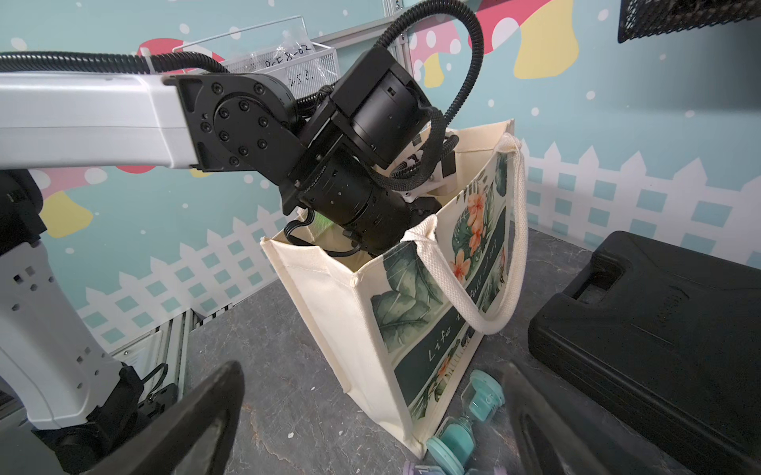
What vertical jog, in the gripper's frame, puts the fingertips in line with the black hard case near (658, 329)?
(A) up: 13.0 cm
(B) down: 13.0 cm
B
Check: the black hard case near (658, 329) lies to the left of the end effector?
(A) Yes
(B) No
B
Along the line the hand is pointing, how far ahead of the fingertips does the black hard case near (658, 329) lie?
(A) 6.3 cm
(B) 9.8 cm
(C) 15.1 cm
C
